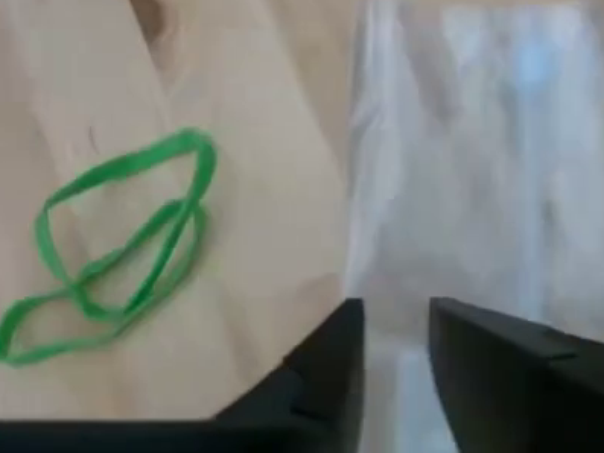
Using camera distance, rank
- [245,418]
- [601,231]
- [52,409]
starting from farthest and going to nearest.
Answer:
1. [52,409]
2. [601,231]
3. [245,418]

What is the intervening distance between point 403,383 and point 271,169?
8.0 cm

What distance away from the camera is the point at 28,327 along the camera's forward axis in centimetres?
17.0

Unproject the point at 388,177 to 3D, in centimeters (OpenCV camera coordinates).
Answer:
(2.8, -1.6, 15.7)

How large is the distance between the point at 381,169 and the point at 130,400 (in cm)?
10.9

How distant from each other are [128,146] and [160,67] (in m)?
0.03

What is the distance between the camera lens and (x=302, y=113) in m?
0.17

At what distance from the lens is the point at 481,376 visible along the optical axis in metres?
0.07

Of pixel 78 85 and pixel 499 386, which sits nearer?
pixel 499 386

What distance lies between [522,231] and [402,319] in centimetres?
4.6

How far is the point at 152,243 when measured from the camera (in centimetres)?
16.7

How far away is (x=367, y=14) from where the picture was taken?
166mm

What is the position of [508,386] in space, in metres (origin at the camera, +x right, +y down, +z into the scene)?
(0.029, 0.023, 0.066)

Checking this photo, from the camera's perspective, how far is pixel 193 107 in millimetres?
172

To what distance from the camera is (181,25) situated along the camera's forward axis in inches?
6.98

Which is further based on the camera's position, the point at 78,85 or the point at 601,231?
the point at 78,85

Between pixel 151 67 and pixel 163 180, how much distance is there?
0.134ft

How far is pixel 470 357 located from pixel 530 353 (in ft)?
0.04

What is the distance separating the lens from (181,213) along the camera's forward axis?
167 mm

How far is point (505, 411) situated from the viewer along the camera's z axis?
0.07m

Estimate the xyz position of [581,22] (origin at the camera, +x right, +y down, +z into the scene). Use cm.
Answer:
(9.2, -6.7, 15.3)

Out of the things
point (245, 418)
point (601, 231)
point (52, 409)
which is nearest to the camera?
point (245, 418)
